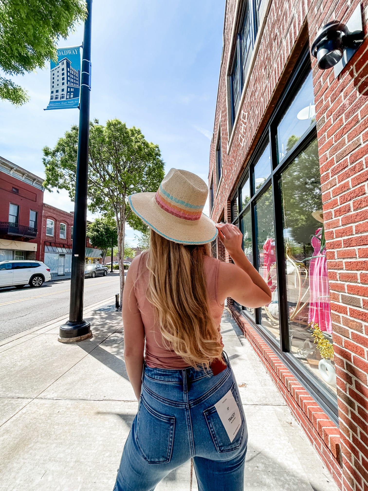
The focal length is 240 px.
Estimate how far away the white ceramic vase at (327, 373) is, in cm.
228.9
